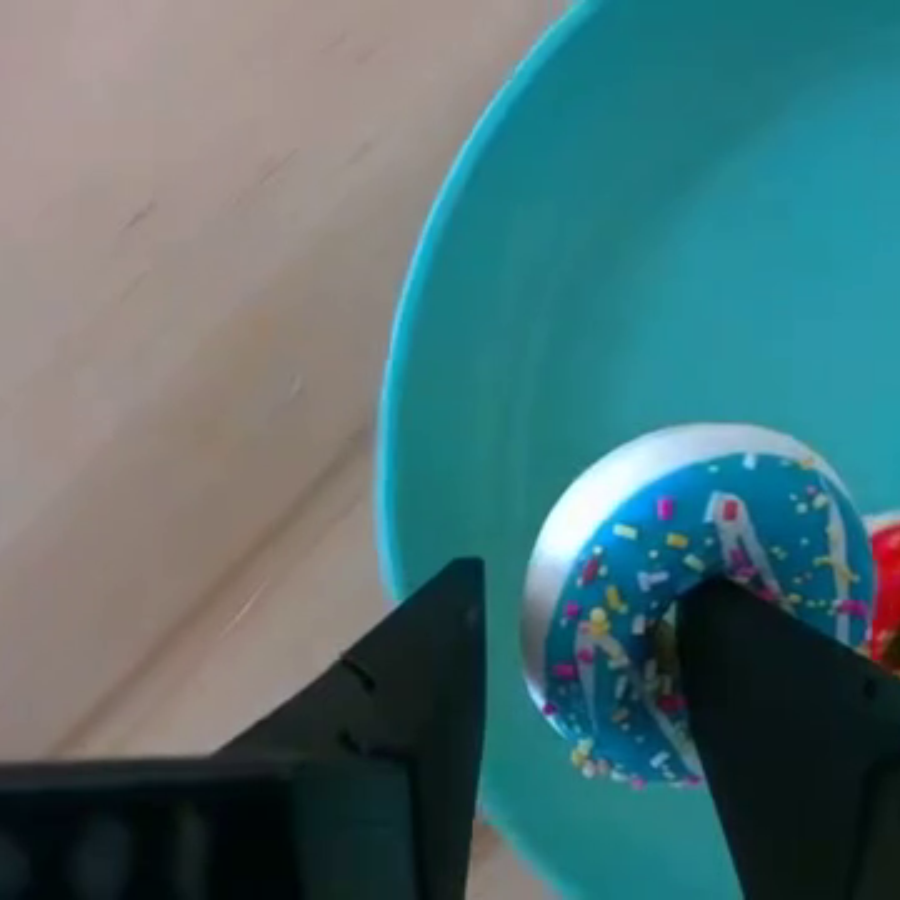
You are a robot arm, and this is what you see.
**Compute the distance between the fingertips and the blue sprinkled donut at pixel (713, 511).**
roughly 0.8 inches

